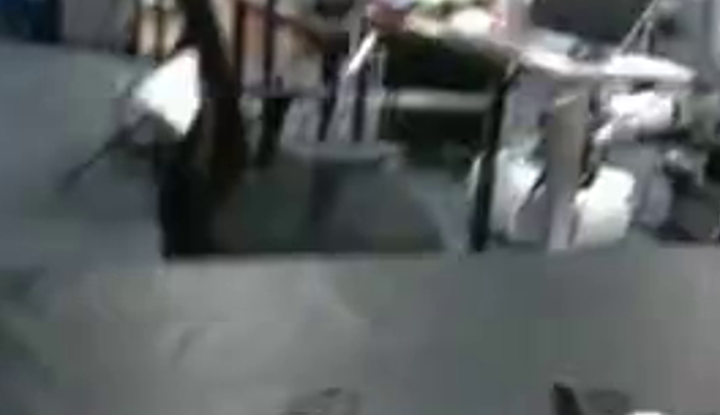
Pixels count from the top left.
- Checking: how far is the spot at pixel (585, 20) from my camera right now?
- 1.97 metres.
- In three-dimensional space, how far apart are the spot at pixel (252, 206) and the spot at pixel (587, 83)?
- 0.65 metres.
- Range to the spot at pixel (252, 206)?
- 1.64 metres.
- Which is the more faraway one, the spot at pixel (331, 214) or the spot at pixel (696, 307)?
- The spot at pixel (331, 214).
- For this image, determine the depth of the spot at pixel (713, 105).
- 2.02 metres.
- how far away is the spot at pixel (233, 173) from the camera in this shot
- 1.64 metres.
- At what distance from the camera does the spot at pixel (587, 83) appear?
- 1.63 metres.
